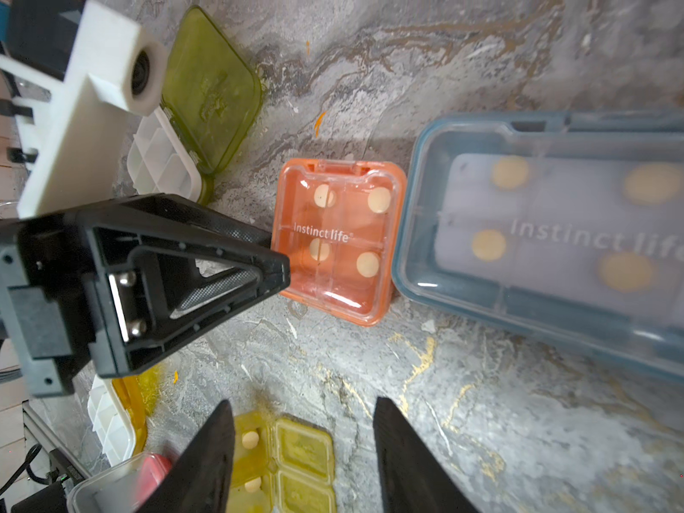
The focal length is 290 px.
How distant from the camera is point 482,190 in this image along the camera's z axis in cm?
12.8

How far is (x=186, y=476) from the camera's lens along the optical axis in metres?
0.06

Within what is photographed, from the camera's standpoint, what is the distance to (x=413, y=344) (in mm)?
145

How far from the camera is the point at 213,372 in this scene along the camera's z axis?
0.22 meters

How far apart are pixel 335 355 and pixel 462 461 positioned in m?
0.07

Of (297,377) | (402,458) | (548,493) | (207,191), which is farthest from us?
(207,191)

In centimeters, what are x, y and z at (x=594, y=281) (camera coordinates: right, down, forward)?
(8.9, 0.8, 11.4)

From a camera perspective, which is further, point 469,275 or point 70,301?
point 469,275

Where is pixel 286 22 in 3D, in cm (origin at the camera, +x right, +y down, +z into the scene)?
(-3.4, -13.1, 16.7)

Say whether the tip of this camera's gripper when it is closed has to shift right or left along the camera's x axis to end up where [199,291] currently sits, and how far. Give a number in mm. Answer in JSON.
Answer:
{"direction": "left", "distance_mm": 57}

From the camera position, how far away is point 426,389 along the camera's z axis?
14.3 cm

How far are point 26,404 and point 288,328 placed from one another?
0.73 meters

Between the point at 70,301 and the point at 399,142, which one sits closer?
the point at 70,301

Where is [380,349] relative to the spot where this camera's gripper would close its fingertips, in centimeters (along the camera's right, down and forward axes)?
(3.0, -0.4, 5.8)

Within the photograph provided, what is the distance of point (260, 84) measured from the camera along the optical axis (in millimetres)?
178

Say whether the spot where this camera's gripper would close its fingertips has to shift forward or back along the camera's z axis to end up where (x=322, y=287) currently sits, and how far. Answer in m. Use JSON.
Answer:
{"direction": "forward", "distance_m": 0.053}

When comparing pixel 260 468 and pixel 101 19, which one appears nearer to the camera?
pixel 101 19

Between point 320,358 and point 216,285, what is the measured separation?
0.07 m

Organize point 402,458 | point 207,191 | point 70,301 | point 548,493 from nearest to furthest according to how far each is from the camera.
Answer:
point 402,458 → point 70,301 → point 548,493 → point 207,191

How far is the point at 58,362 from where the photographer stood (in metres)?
0.10

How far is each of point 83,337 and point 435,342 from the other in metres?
0.15

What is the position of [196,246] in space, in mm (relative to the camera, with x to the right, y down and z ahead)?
(-62, -4, 114)

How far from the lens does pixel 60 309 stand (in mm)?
91

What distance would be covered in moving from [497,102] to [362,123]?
0.193 feet

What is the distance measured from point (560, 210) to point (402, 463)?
101 mm

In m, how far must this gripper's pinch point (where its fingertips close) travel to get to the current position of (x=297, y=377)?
0.09

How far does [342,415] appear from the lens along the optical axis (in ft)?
0.54
